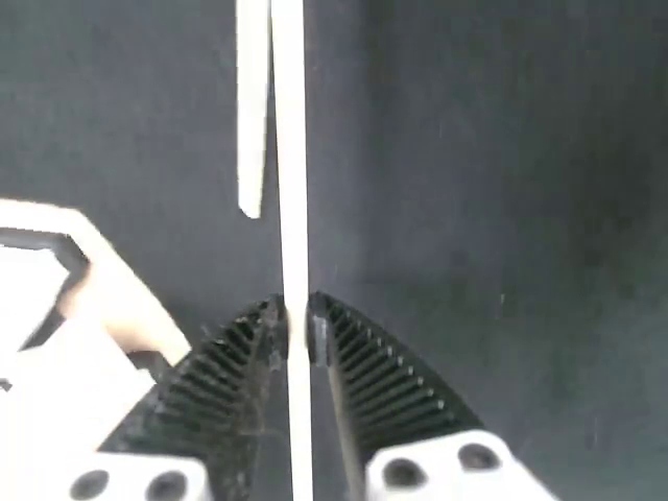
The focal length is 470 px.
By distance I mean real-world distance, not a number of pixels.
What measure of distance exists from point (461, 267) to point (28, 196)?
0.143m

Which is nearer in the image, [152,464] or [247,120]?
[152,464]

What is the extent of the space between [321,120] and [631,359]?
0.475 ft

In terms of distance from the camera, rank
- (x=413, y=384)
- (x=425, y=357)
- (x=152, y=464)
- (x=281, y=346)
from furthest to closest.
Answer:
(x=425, y=357) → (x=281, y=346) → (x=413, y=384) → (x=152, y=464)

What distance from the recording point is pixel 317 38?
0.425 ft

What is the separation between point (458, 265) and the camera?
16.4cm

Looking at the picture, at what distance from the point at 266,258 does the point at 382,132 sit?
5.6cm

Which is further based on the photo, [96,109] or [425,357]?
[425,357]

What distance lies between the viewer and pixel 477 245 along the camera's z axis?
0.160m

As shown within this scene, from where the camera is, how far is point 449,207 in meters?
0.153

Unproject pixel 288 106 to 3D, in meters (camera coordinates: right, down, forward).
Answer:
(-0.009, -0.031, 0.106)

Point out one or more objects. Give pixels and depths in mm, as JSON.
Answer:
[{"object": "chopstick", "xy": [290, 157], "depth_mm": 111}]

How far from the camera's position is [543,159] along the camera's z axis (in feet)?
0.476

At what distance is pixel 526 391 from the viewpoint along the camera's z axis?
18.6 centimetres

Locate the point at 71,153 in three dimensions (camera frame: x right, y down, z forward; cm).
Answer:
(-7.7, -2.7, 14.3)

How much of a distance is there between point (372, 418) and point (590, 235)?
10.9 cm

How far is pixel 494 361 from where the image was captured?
18.2cm

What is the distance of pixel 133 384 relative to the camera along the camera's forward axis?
157 millimetres
